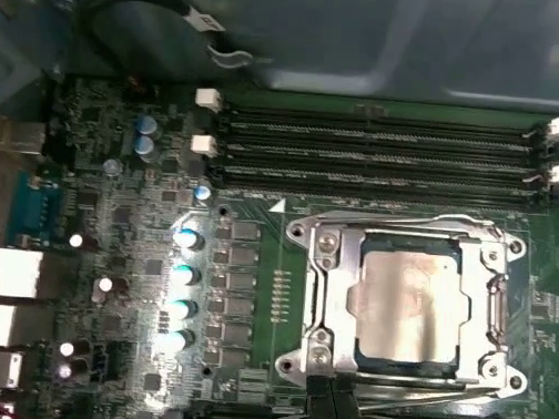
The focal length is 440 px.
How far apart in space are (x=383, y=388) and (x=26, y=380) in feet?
0.453

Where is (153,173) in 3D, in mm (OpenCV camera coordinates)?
(-54, -15, 192)

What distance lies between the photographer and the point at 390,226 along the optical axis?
7.17 inches

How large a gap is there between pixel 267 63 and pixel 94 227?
0.331ft

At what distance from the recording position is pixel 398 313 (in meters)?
0.171

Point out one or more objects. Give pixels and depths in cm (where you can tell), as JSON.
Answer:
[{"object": "thin wire lever", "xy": [395, 220]}, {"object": "cpu cover", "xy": [326, 288], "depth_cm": 17.7}]

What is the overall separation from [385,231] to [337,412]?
8.1cm

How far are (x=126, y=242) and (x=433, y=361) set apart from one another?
0.134 metres

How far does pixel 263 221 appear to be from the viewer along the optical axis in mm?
188

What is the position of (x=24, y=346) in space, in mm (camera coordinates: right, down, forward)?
(-96, 52, 169)

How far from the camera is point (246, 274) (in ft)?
0.594

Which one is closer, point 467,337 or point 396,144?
point 467,337

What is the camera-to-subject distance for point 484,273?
17.5 centimetres

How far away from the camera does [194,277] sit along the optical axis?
0.588 feet

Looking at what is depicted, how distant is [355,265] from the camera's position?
176 mm

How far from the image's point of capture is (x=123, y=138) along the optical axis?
19.7 centimetres

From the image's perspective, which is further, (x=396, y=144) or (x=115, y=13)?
(x=396, y=144)
